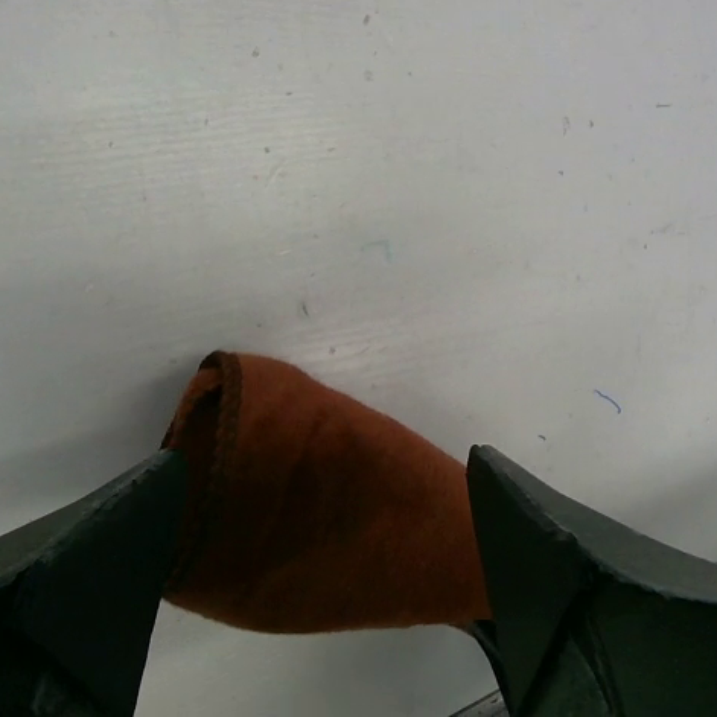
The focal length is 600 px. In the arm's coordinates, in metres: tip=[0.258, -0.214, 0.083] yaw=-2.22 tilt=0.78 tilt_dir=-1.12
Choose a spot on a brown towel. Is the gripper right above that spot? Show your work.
Brown towel: pixel (328, 518)
Going straight down, the gripper lands at: (291, 426)
Offset right in the image ≈ 0.010 m
Offset up in the image ≈ -0.030 m
Image right, in the arm's axes = (cos(yaw), sin(yaw)) = (cos(-2.22), sin(-2.22)) = (-0.605, -0.797)
Image up, in the arm's axes = (-sin(yaw), cos(yaw)) = (0.797, -0.605)
Move = offset right × image right + offset up × image up = 0.010 × (-0.605, -0.797) + (-0.030) × (0.797, -0.605) = (-0.030, 0.010) m
Target = tip + move = (0.258, -0.214) + (-0.030, 0.010) = (0.228, -0.204) m
Length of the move = √((-0.030)² + 0.010²) = 0.032 m
Lined up (within 0.02 m)? 0.032 ≥ 0.02, so no
